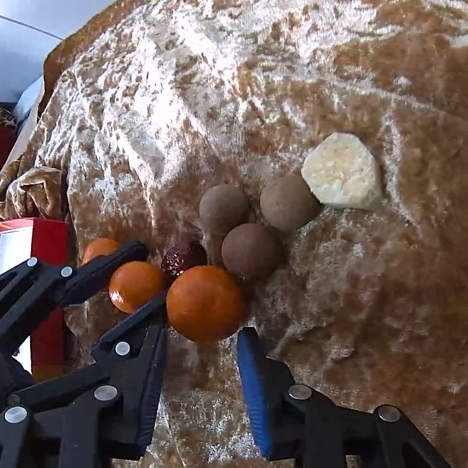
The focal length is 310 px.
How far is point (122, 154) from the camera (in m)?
0.196
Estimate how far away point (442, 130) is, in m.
0.070
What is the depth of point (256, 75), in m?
0.119
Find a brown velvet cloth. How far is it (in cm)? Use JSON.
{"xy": [442, 304], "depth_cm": 7.6}
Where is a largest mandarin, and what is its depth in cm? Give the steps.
Position in the image: (206, 308)
Edge pixels: (168, 318), (240, 290)
Size in the image = √((240 - 168)² + (318 - 290)²) = 77 px
Real size ≈ 3.3 cm
Depth = focal length × real size / size in the image = 310 × 3.3 / 77 = 13.3 cm
